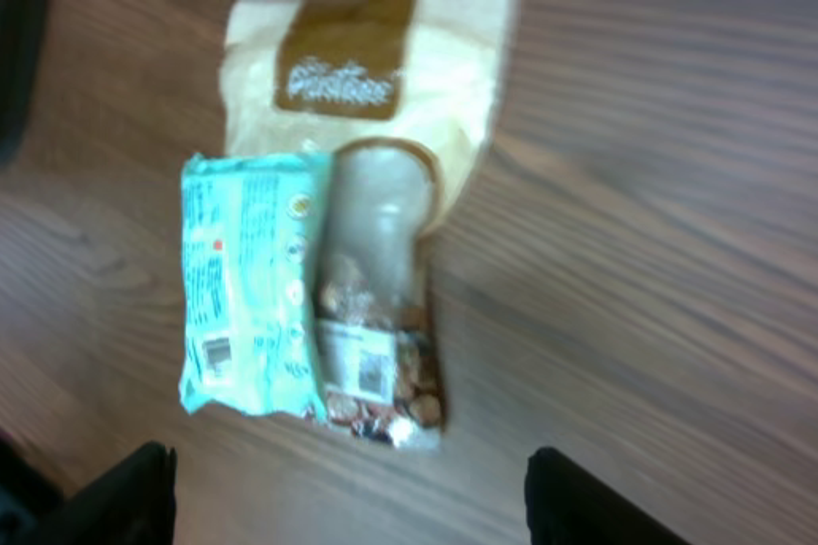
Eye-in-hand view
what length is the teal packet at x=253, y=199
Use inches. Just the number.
5.0
